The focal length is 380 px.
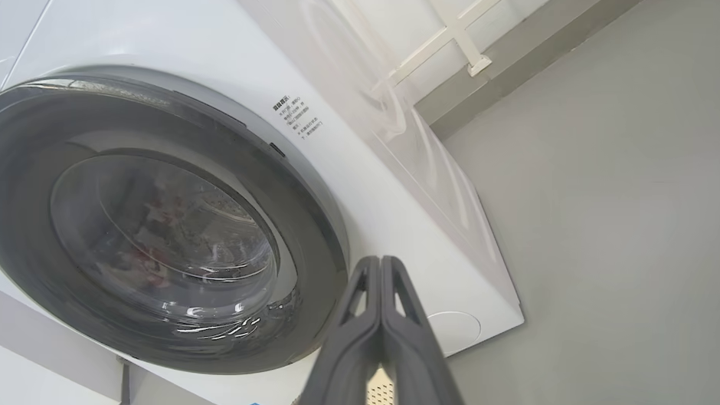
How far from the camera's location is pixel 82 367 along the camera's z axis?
142.2 cm

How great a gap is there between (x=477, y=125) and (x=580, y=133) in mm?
327

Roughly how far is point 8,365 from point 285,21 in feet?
5.343

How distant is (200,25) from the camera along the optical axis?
0.333 meters

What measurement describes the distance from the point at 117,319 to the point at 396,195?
458mm

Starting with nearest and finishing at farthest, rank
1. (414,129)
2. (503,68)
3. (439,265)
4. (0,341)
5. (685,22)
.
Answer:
(439,265) < (414,129) < (685,22) < (503,68) < (0,341)

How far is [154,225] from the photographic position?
1.696 feet

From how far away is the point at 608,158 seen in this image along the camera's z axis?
2.119 ft

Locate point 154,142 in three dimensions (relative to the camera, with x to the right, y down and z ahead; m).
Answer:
(-0.201, -0.058, 0.366)

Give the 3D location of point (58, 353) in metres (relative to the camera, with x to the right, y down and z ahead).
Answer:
(-1.141, 0.573, 1.394)

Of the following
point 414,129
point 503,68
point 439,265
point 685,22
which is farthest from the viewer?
point 503,68

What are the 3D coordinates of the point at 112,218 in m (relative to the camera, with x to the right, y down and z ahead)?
(-0.344, 0.022, 0.519)

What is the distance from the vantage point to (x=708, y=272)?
1.367ft

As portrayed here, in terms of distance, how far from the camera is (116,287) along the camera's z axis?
1.781 ft

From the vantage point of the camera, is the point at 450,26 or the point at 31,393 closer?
the point at 450,26

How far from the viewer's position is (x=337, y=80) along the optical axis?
432 millimetres

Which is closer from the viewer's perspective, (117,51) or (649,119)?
(117,51)

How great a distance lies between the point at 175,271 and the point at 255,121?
30.5 cm

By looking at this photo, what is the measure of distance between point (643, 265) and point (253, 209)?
49.7cm

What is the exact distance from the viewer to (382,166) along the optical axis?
401 millimetres

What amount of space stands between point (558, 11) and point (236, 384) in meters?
1.188

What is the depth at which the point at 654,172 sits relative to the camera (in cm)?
56.1
